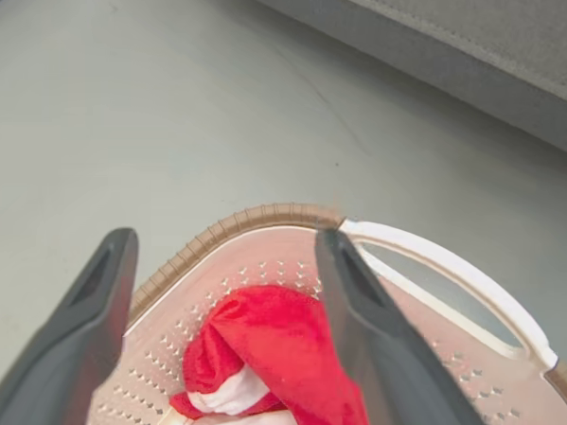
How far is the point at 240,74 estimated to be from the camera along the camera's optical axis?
0.495 metres

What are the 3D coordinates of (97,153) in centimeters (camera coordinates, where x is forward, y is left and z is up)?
(45.0, 18.6, 5.9)

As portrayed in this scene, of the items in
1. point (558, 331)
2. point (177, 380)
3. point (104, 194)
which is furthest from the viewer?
point (104, 194)

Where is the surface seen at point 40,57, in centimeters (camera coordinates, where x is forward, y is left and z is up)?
(50.8, 28.1, 18.1)

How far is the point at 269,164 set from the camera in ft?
1.460

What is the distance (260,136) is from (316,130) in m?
0.056

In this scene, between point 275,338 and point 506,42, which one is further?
point 506,42

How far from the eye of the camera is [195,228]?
413mm

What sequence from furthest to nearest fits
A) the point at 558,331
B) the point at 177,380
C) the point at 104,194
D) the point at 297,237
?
the point at 104,194 > the point at 558,331 > the point at 177,380 > the point at 297,237

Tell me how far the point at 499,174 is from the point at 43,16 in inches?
21.32

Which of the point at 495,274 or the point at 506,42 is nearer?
the point at 506,42

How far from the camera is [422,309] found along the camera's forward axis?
0.817ft

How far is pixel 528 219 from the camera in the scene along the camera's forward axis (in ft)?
1.366

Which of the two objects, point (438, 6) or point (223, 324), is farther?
point (438, 6)

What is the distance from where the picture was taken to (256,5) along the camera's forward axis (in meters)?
0.541

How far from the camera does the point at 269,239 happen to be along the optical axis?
0.846 feet

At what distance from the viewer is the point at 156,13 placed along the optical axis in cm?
53.7

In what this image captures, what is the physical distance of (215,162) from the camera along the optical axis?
44.6 centimetres

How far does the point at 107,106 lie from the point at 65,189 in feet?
0.344

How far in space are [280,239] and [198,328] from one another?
0.083 m

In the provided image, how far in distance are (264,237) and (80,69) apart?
1.218 feet

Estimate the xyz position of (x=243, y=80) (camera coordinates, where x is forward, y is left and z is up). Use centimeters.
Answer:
(49.1, 4.2, 14.1)

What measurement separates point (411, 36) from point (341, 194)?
144 mm
